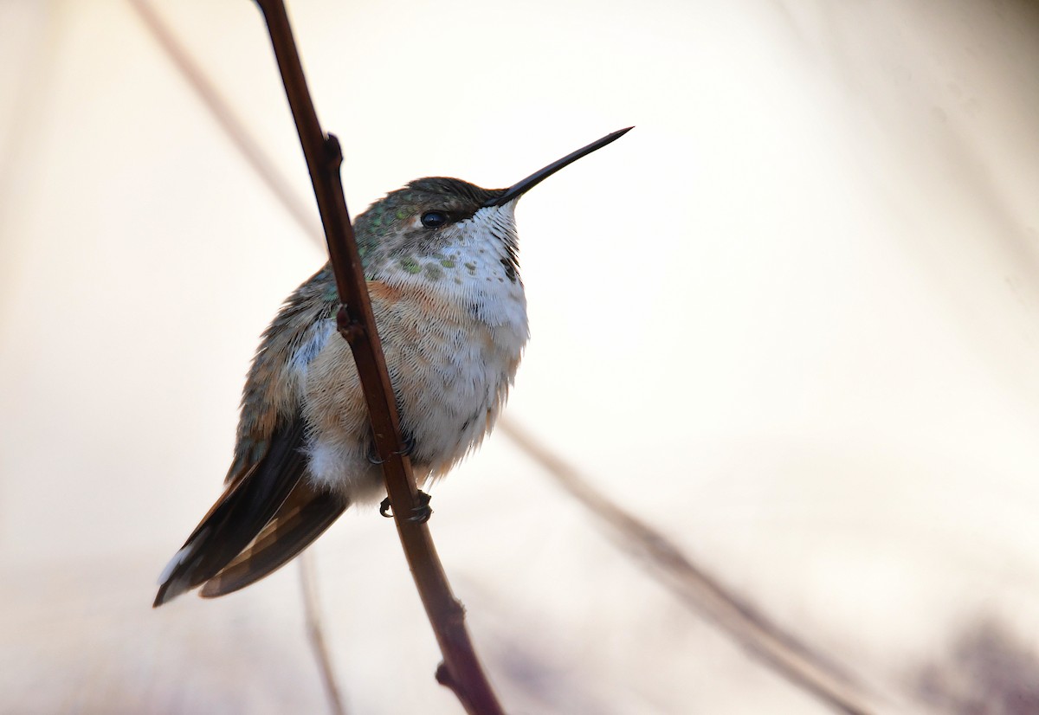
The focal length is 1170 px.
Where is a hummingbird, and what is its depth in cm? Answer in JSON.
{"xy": [323, 397], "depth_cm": 12.6}
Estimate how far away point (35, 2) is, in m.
0.15
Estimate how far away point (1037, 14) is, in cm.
15.6
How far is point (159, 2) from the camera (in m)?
0.16
